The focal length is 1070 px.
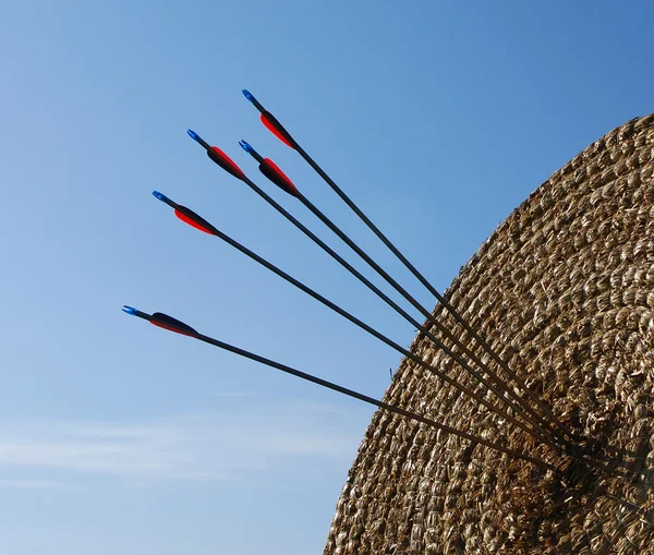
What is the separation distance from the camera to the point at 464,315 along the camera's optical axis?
3.63m

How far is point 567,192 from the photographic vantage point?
3.33 meters

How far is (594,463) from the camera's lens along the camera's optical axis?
109 inches

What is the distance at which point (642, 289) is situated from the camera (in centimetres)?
283

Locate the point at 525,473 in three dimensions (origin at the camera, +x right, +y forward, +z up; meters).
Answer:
(0.55, 2.98, -0.55)

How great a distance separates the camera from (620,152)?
123 inches

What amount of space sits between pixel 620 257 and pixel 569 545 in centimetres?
80

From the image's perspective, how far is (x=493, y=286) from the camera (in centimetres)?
356

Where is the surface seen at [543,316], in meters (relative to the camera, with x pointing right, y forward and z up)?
(0.65, 3.23, -0.12)

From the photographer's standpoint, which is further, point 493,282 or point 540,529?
point 493,282

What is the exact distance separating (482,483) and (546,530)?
1.11ft

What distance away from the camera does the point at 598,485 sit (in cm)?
275

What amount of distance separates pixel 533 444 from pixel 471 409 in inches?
16.6

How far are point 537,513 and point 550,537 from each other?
0.26 ft

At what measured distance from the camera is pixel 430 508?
3.36 m

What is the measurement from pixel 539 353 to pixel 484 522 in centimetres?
52

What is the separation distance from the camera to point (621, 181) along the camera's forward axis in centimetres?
309

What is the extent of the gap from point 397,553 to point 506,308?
2.82 feet

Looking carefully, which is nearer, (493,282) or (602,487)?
(602,487)

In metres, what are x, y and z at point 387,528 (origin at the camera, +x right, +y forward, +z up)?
(0.20, 3.51, -0.82)
